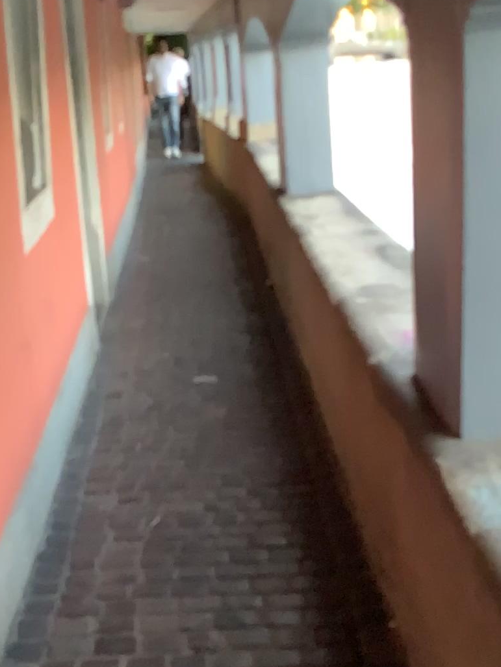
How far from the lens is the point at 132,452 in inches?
149

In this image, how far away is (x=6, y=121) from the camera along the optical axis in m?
3.01

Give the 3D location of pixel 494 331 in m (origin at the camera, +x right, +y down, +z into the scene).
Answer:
(0.51, -0.01, 2.14)

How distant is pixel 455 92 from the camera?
2010mm

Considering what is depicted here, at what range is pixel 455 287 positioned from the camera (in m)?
2.11

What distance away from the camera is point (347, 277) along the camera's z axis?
401cm

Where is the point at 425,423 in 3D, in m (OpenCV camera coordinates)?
(0.37, 0.19, 2.17)

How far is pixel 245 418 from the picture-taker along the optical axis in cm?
411

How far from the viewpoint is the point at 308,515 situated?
3.19 m

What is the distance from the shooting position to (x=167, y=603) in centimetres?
270

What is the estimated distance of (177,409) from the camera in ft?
14.0

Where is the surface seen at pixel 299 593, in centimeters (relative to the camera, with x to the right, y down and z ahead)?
(13, 70, 273)
